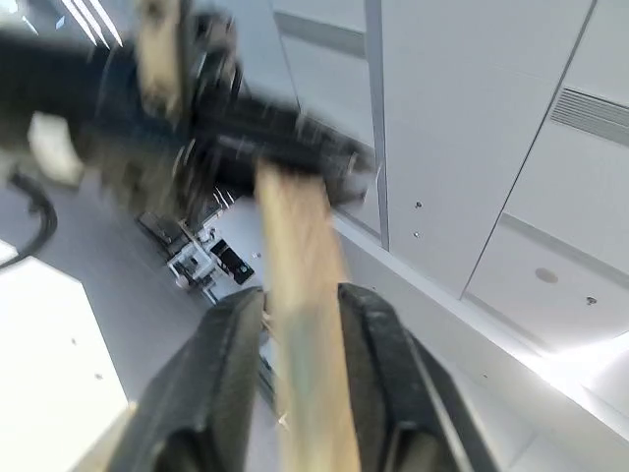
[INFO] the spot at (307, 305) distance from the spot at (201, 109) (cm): 9.8
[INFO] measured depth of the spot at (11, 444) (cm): 31.7
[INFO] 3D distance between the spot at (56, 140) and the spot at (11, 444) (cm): 38.2
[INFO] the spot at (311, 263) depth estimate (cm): 12.1
